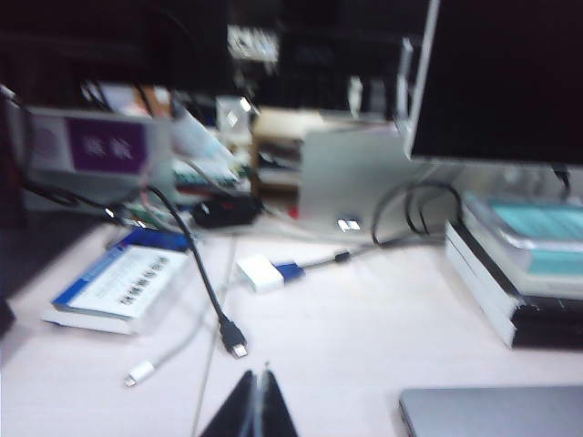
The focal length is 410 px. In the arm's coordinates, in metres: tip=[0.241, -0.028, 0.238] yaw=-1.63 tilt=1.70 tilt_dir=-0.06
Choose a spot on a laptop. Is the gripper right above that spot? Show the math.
Laptop: pixel (492, 411)
Going straight down, the gripper lands: below the image
Gap right in the image ≈ 0.181 m
Gap up in the image ≈ 0.193 m
Image right, in the arm's axes = (cos(yaw), sin(yaw)) = (cos(-1.63), sin(-1.63)) = (-0.059, -0.998)
Image up, in the arm's axes = (-sin(yaw), cos(yaw)) = (0.998, -0.059)
Move = gap right × image right + gap up × image up = 0.181 × (-0.059, -0.998) + 0.193 × (0.998, -0.059) = (0.182, -0.192) m
New position = tip + move = (0.241, -0.028) + (0.182, -0.192) = (0.423, -0.220) m
Length of the move = √(0.182² + (-0.192)²) = 0.265 m
Lined up (within 0.02 m)? 0.265 ≥ 0.02, so no
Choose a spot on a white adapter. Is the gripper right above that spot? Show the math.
White adapter: pixel (260, 273)
Going straight down, the gripper lands: below the image
Gap right in the image ≈ -0.032 m
Gap up in the image ≈ 0.390 m
Image right, in the arm's axes = (cos(yaw), sin(yaw)) = (cos(-1.63), sin(-1.63)) = (-0.059, -0.998)
Image up, in the arm's axes = (-sin(yaw), cos(yaw)) = (0.998, -0.059)
Move = gap right × image right + gap up × image up = -0.032 × (-0.059, -0.998) + 0.390 × (0.998, -0.059) = (0.391, 0.009) m
New position = tip + move = (0.241, -0.028) + (0.391, 0.009) = (0.632, -0.019) m
Length of the move = √(0.391² + 0.009²) = 0.391 m
Lined up (within 0.02 m)? 0.391 ≥ 0.02, so no
